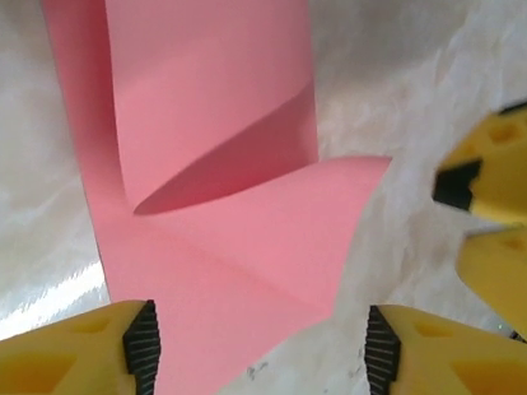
Are the gripper fingertips closer than 20 centimetres to the paper at (223, 222)? Reply YES or NO. Answer: YES
